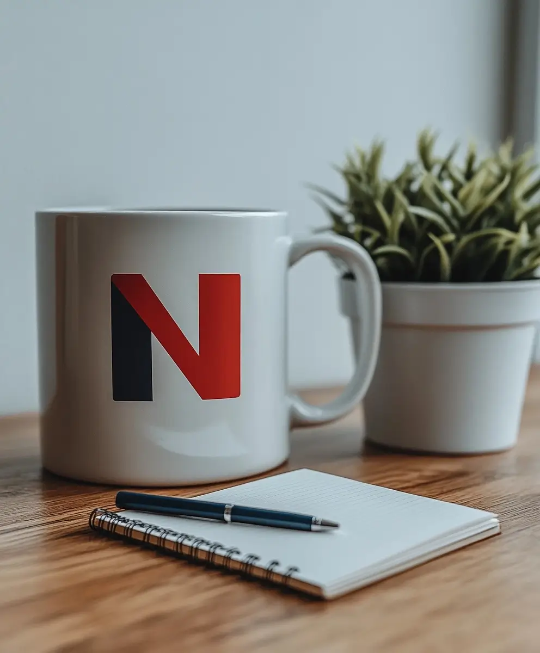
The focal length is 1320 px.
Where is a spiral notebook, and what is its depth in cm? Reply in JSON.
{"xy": [312, 554], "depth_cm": 39.7}
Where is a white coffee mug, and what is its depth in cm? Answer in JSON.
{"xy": [177, 342], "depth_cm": 46.5}
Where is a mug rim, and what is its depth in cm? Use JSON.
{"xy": [163, 210], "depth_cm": 48.9}
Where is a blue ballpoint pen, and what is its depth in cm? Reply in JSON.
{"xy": [220, 512], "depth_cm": 42.4}
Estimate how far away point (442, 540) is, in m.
0.414
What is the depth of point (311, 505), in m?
0.443
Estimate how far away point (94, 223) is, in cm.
46.5
